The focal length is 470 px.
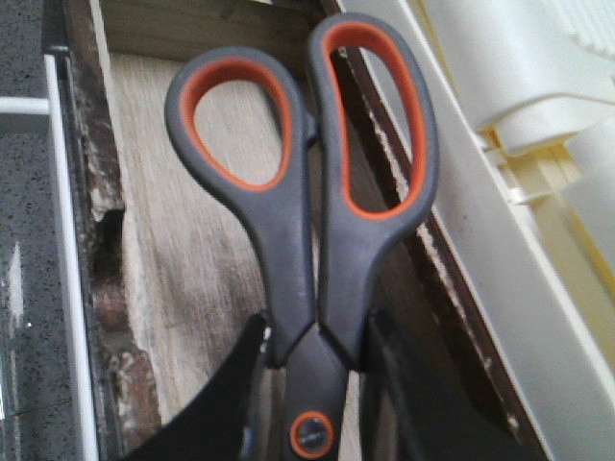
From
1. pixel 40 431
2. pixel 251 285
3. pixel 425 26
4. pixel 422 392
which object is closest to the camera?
pixel 422 392

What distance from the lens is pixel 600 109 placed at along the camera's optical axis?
0.163m

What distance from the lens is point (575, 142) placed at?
142 mm

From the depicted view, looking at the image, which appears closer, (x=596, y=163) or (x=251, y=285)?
(x=596, y=163)

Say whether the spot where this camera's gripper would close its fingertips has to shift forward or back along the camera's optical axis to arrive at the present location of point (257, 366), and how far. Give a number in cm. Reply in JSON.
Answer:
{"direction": "back", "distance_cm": 2.6}

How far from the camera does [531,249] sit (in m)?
0.149

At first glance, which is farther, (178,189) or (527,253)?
(178,189)

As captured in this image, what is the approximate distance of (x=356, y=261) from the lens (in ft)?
0.388

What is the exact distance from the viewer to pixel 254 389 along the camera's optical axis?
0.088 m

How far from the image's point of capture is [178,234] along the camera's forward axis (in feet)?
0.706

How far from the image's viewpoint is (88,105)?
0.476 ft

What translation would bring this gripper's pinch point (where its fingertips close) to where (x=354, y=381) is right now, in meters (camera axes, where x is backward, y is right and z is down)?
(-0.039, 0.013, 0.021)

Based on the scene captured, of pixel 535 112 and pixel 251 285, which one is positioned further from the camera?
pixel 251 285

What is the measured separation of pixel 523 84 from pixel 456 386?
103 millimetres

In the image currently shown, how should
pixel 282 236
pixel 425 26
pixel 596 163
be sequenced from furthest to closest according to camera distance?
pixel 425 26 → pixel 596 163 → pixel 282 236

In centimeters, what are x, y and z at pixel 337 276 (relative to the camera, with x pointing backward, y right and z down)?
(-11.6, 0.7, 1.4)

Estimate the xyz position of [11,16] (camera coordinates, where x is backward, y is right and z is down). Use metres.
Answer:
(-0.372, -0.236, -0.160)

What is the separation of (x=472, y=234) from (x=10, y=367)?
255 mm

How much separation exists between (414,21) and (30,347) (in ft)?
0.869

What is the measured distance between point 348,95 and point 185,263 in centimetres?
10.2

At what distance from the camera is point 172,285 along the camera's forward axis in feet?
0.664

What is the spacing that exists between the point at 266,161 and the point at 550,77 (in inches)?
5.91

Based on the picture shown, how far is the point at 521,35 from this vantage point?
16.1cm

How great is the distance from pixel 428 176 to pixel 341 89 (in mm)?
93

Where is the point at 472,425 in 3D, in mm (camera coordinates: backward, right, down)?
(-69, 23, 30)

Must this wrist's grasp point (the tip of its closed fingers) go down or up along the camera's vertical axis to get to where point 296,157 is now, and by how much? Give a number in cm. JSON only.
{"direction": "up", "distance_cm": 4.8}

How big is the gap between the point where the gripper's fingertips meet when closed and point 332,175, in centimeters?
4.4
